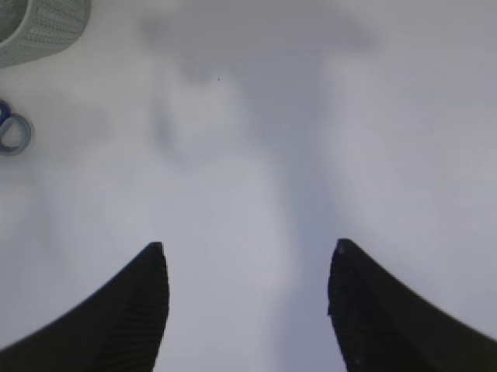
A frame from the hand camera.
- How far in front of the tool tip does the scissors sit along the tool axis, ignoring sideways offset? Measure in millimeters.
- 210 millimetres
- For the scissors, what's the left/right correction for the gripper? Measure in millimeters.
- left 190 millimetres
